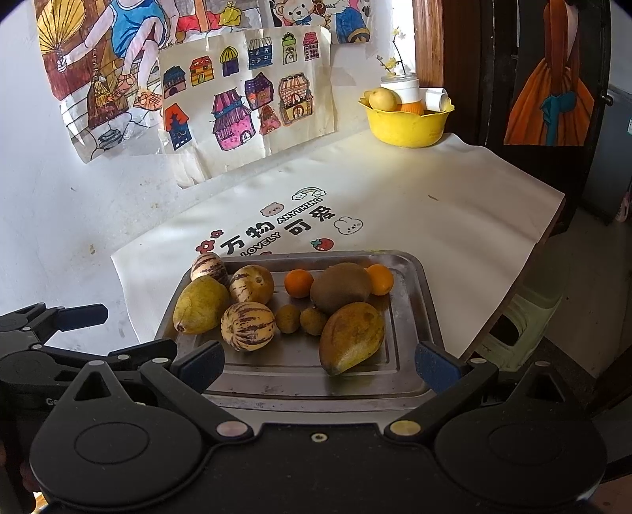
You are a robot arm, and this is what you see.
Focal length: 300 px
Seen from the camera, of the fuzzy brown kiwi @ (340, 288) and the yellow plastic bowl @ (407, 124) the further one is the yellow plastic bowl.
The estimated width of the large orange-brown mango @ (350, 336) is 2.6 inches.
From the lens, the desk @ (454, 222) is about 16.1 inches away.
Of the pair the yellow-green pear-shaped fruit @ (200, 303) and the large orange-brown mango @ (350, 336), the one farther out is the yellow-green pear-shaped fruit.
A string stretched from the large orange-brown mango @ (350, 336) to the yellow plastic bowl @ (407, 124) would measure 18.4 inches.
